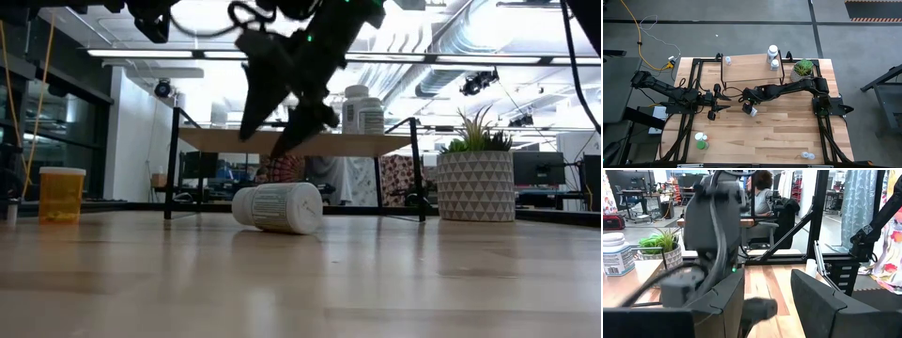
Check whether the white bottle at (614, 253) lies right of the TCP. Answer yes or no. no
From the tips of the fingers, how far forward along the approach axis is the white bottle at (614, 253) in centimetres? Projected onto the approach axis, the distance from the fingertips to the white bottle at (614, 253) comes to 20 cm.
